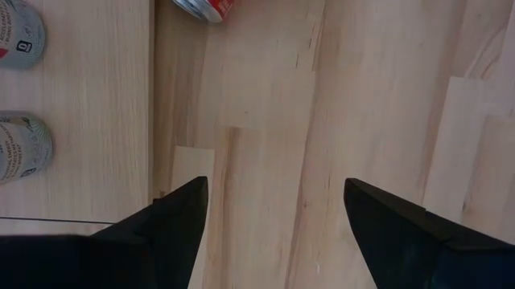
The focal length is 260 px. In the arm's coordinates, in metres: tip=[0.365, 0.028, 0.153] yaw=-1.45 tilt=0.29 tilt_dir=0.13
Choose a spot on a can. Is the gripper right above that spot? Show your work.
Can: pixel (22, 28)
Going straight down, the gripper lands at: (270, 155)
Gap right in the picture ≈ -0.180 m
Gap up in the picture ≈ 0.100 m
Picture right, in the arm's axes = (cos(yaw), sin(yaw)) = (cos(-1.45), sin(-1.45)) = (0.121, -0.993)
Picture up, in the arm's axes = (-sin(yaw), cos(yaw)) = (0.993, 0.121)
Move = gap right × picture right + gap up × picture up = -0.180 × (0.121, -0.993) + 0.100 × (0.993, 0.121) = (0.078, 0.191) m
New position = tip + move = (0.365, 0.028) + (0.078, 0.191) = (0.443, 0.219) m
Length of the move = √(0.078² + 0.191²) = 0.206 m
Lined up (within 0.02 m)? 0.206 ≥ 0.02, so no
